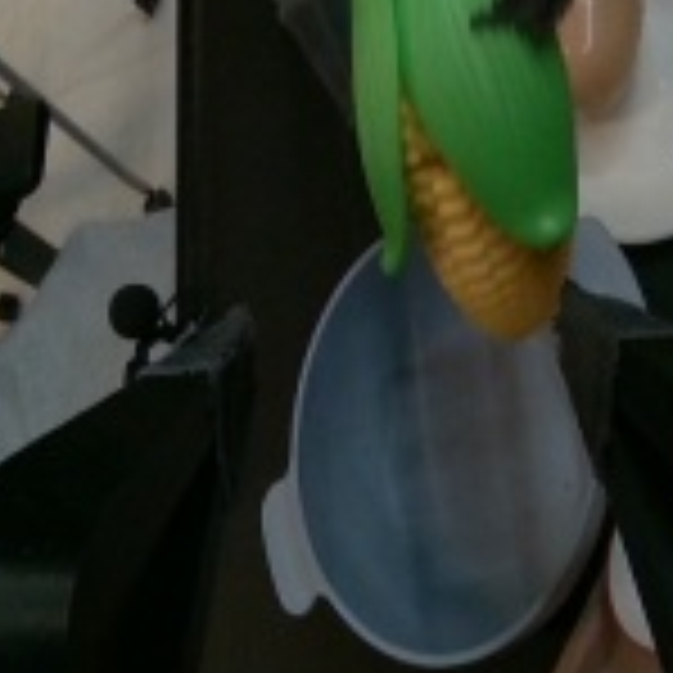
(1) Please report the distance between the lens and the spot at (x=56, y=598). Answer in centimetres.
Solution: 7.4
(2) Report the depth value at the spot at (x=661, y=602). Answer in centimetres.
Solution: 10.9
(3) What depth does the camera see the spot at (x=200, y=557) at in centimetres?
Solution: 11.8
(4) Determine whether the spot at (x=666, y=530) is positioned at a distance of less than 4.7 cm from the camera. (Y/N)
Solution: N
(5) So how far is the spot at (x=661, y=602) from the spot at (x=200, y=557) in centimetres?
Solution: 7.2
